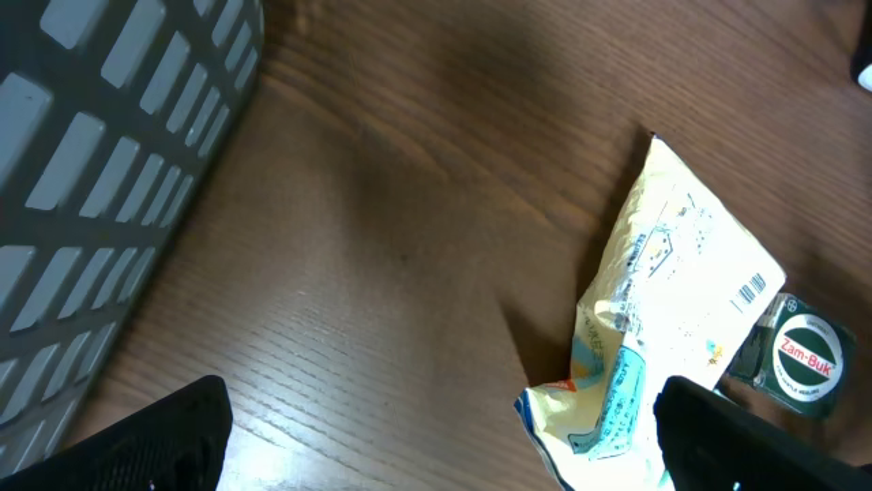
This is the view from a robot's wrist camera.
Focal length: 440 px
The lateral shift required before the jaws line up with the small barcode seen at (752, 288) is 19 cm right.
To center on the yellow-white pouch seen at (688, 280), the arm must translate right.
The forward offset of the yellow-white pouch seen at (688, 280) from the gripper's fingertips along the tool axis is 14 cm.
